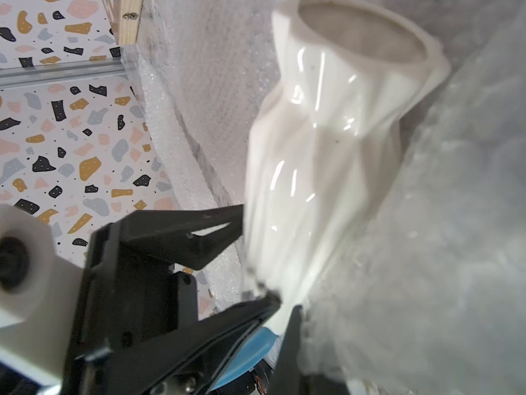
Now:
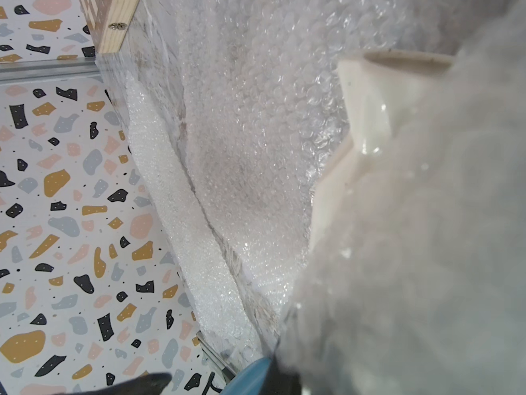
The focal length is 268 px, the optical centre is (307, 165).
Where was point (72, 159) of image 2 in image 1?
[103, 148]
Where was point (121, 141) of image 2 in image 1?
[144, 132]
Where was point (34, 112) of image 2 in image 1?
[71, 107]
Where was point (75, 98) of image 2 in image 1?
[105, 94]
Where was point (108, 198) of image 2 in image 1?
[134, 183]
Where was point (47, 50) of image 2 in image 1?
[81, 51]
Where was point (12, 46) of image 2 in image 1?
[52, 49]
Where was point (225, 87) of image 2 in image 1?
[205, 46]
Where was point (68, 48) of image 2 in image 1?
[98, 49]
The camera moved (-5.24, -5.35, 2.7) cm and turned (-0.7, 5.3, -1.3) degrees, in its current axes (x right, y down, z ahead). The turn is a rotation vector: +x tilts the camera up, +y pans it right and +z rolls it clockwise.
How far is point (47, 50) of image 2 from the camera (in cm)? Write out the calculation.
In image 1: (81, 51)
Lens distortion: small, but non-square pixels can throw off triangulation
Estimated depth ≈ 61.6 cm
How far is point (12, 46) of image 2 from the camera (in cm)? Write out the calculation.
In image 1: (52, 49)
Lens distortion: small, but non-square pixels can throw off triangulation
Estimated depth ≈ 56.8 cm
